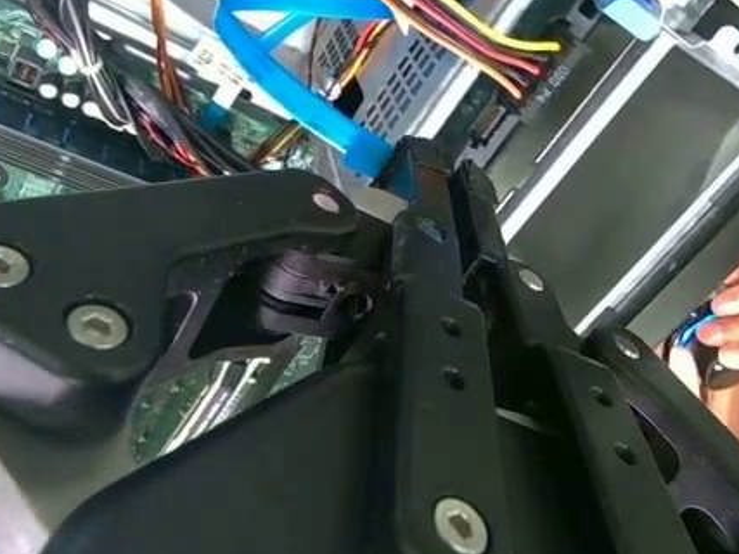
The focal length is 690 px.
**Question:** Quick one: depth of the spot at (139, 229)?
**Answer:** 8.6 centimetres

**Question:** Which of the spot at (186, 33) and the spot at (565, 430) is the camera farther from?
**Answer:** the spot at (186, 33)

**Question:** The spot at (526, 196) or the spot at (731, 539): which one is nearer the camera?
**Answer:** the spot at (731, 539)

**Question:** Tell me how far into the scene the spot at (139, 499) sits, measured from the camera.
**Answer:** 6.1 centimetres

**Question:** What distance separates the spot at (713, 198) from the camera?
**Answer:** 19.7 centimetres

